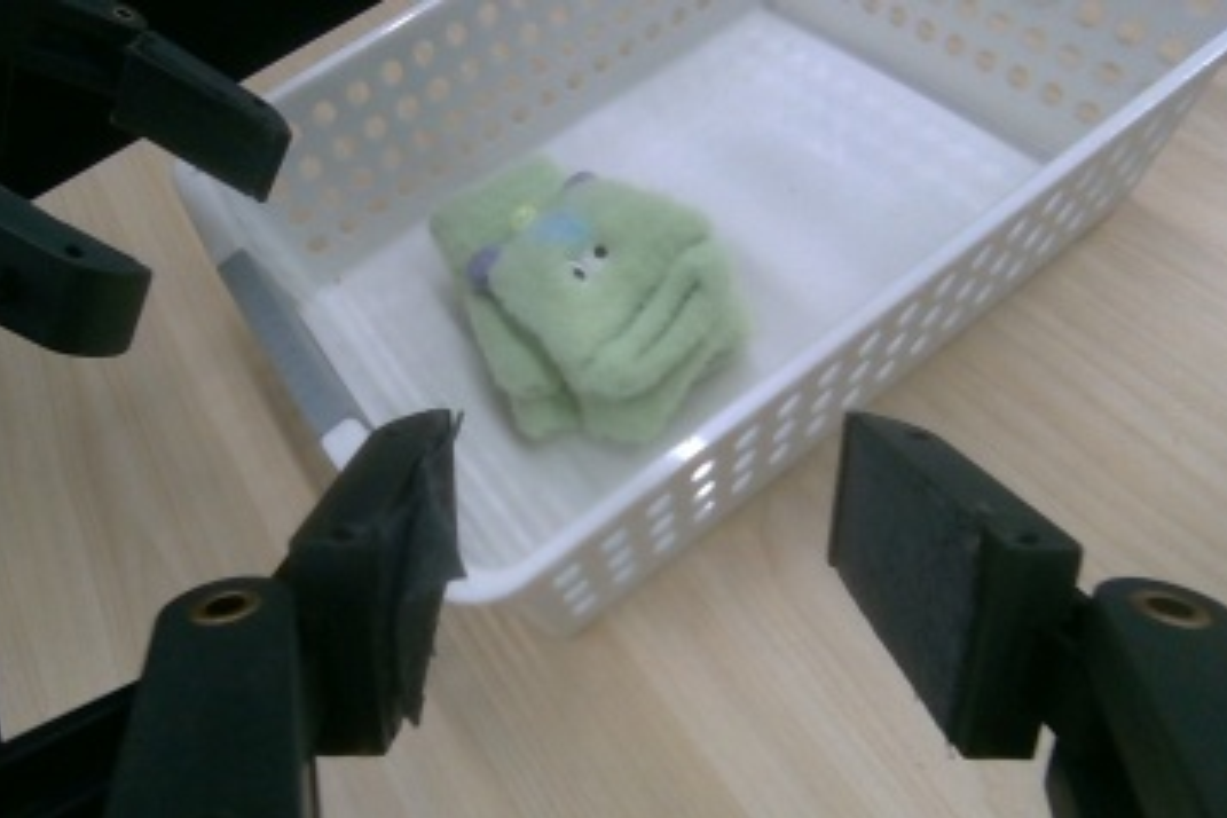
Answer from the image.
### To set a cup down right next to the white perforated basket at (898, 142), which side of the image should it go on, right or left?
right

### If the image were flipped top to bottom before planning, on which side, right or left, would the white perforated basket at (898, 142) appear?
right

